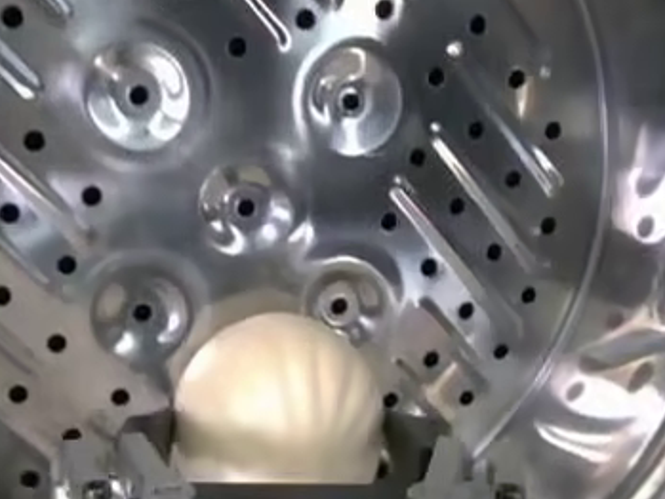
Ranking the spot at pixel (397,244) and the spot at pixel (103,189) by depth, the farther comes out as the spot at pixel (397,244).
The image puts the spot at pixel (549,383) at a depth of 25cm.
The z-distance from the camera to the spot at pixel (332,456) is 21cm.
